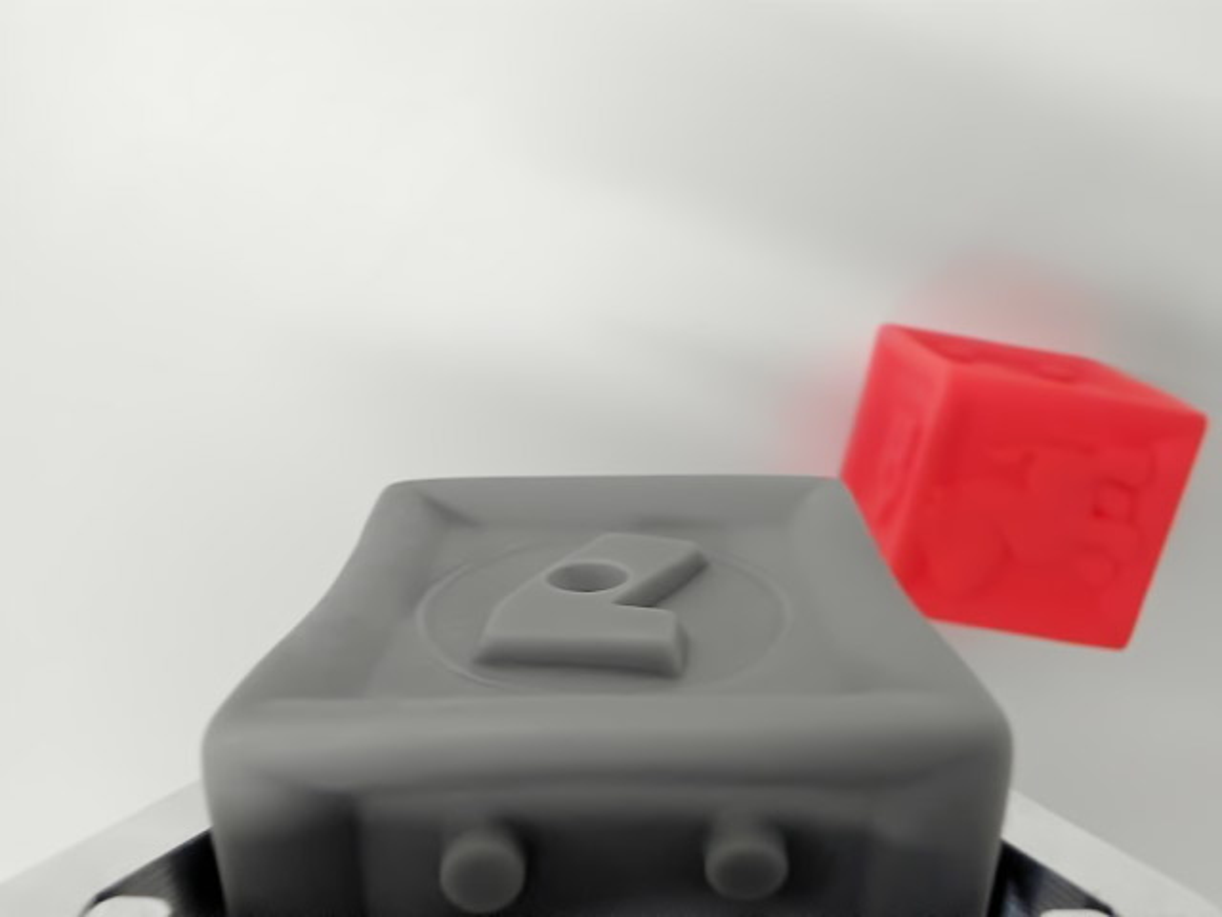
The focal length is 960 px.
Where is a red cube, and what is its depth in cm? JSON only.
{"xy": [1016, 476], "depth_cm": 19.7}
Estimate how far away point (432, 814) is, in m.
0.070
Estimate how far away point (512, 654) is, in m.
0.080
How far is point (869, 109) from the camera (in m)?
0.226
